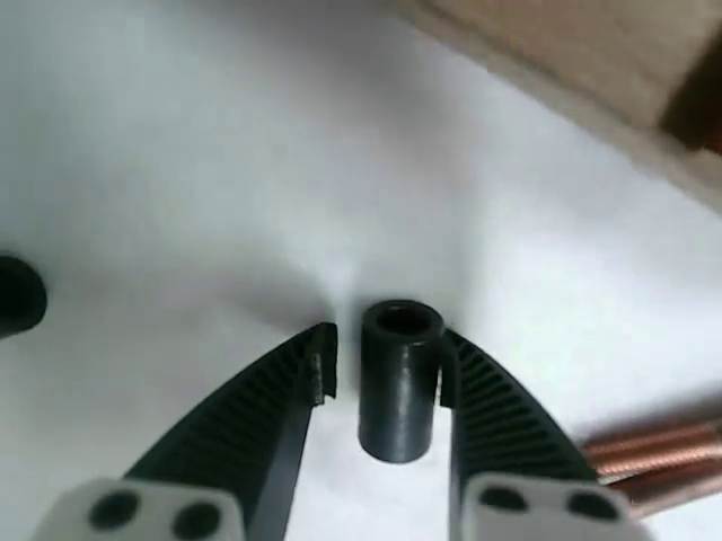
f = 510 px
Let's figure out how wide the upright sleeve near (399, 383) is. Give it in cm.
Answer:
2.1
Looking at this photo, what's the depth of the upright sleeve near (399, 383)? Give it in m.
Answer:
0.107
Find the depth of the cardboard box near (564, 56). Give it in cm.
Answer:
8.2
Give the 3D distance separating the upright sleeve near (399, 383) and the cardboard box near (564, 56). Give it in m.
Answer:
0.068
